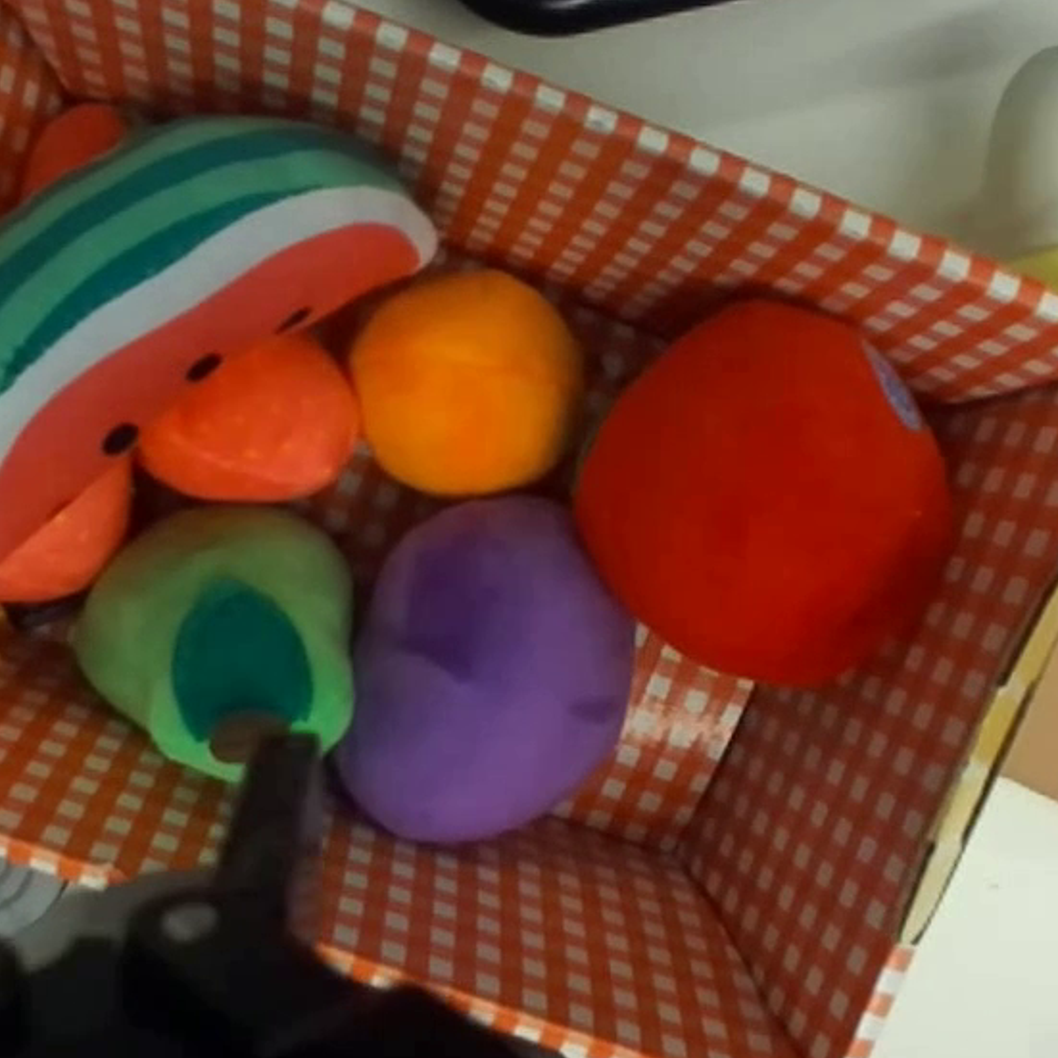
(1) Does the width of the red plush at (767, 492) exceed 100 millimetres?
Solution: No
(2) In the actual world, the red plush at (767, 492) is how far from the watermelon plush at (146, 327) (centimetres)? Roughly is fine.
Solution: Just about 13 centimetres.
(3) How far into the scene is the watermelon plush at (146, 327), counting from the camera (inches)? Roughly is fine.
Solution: It's 10 inches away.
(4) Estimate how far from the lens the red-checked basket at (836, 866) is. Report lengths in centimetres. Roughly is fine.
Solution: Around 32 centimetres.
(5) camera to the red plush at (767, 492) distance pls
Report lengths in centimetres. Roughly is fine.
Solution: It's roughly 28 centimetres from the lens.
